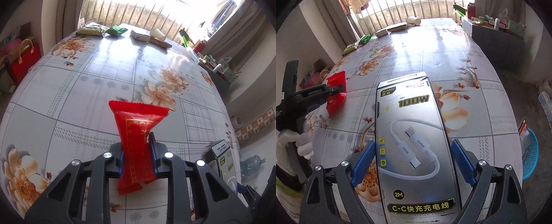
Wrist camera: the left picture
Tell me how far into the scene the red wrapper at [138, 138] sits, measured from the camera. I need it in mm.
Around 90 mm.
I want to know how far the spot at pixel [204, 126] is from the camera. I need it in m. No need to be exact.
Around 0.19 m.
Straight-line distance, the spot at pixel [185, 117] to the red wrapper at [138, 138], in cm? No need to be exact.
Around 13 cm.
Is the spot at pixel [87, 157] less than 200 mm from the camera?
Yes.
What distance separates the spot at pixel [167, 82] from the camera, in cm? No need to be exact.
Around 23 cm.
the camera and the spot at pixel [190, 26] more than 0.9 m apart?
Yes.
